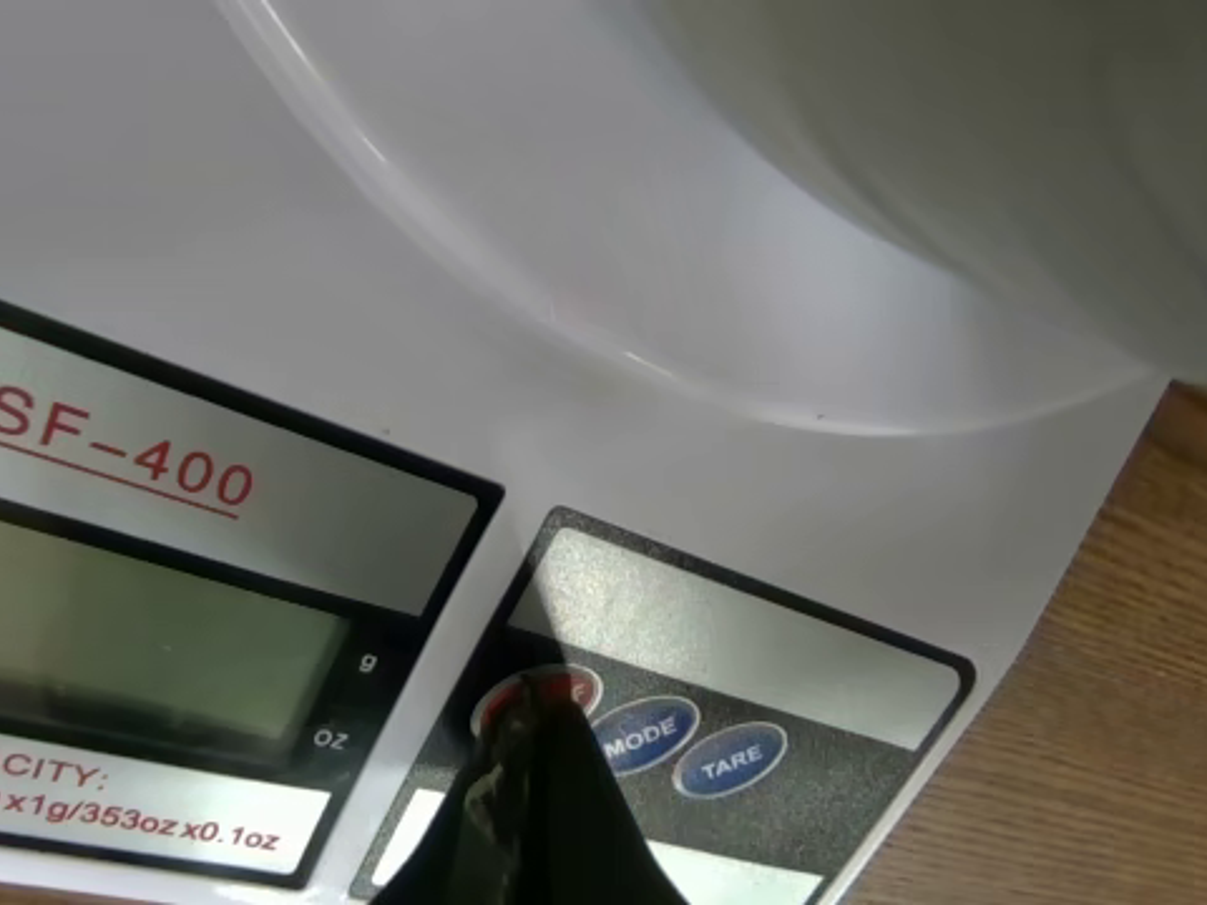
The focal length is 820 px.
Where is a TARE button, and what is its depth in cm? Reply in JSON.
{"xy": [733, 757], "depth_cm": 10.5}
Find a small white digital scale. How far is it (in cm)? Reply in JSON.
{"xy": [202, 491], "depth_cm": 7.6}
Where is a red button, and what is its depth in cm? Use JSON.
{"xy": [569, 682], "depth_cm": 9.5}
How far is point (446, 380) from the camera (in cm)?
7.7
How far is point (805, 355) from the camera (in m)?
0.074
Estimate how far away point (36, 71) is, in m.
0.061
